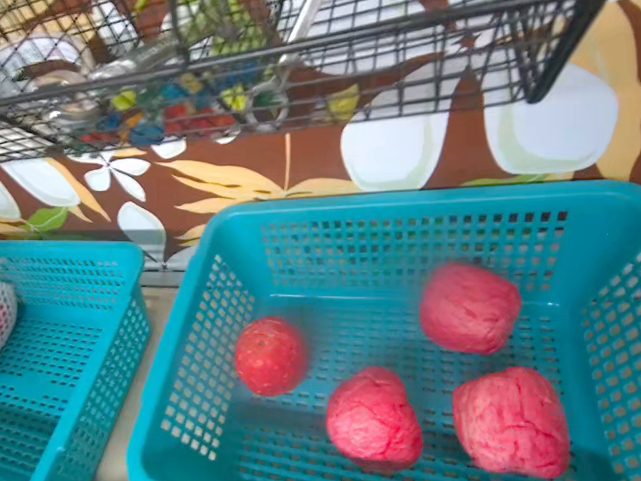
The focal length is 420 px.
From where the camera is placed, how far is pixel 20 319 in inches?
20.12

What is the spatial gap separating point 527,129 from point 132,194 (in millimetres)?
375

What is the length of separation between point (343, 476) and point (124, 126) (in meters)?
0.299

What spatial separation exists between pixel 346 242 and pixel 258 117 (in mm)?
227

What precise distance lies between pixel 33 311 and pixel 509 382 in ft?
1.822

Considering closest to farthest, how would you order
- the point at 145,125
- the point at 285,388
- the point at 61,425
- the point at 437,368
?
the point at 145,125 → the point at 61,425 → the point at 285,388 → the point at 437,368

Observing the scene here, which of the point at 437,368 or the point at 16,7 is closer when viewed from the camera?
the point at 16,7

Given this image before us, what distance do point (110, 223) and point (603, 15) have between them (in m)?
0.480

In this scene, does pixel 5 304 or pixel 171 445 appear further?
pixel 5 304

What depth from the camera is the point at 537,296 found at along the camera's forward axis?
423 mm

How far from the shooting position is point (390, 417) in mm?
299

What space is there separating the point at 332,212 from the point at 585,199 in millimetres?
183

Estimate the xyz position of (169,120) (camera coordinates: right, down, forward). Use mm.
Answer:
(-79, -58, 211)

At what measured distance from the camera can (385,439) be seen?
0.298m

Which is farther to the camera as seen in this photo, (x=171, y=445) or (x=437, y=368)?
(x=437, y=368)

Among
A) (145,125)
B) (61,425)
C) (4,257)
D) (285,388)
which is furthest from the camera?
(4,257)

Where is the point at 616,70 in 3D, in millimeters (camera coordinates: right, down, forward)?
(180, -98, 328)

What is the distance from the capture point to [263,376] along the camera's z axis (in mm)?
357

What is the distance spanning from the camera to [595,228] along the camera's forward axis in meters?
0.377

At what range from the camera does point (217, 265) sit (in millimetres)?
404

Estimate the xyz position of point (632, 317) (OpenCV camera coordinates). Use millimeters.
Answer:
(207, 52, 344)

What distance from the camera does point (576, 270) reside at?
0.400 m

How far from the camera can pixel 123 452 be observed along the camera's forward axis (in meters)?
0.380
